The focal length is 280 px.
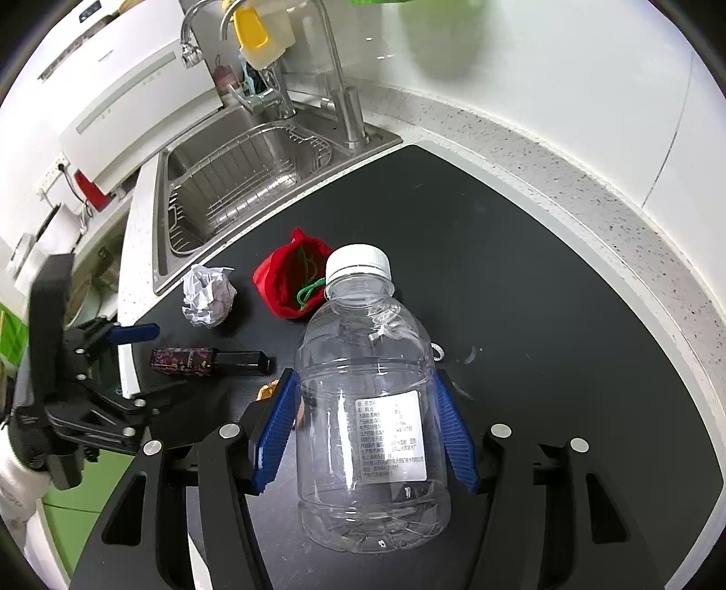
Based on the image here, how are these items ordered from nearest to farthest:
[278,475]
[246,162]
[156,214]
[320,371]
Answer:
[320,371]
[278,475]
[156,214]
[246,162]

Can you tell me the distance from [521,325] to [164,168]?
863mm

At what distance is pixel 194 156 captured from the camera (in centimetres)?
69.7

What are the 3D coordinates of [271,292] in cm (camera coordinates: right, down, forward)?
(-6.8, -1.1, 19.3)

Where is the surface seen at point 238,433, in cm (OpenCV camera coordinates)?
(-3.9, 3.9, 7.4)

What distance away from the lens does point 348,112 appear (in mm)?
313

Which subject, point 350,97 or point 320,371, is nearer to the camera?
point 320,371

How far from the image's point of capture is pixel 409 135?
1.150 ft

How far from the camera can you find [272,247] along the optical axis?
0.909 feet

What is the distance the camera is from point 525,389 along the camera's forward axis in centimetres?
17.0

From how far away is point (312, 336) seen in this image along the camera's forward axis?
116 mm

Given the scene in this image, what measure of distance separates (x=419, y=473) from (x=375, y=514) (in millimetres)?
21

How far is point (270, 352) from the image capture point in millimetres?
218

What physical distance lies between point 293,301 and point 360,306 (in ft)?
0.31

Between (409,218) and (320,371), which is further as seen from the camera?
(409,218)

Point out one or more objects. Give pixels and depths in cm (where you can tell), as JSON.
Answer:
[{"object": "black mat", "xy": [544, 295], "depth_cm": 20.1}, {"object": "clear plastic bottle", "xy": [363, 327]}]

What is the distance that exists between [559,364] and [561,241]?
0.13 m

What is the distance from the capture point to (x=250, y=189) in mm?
559
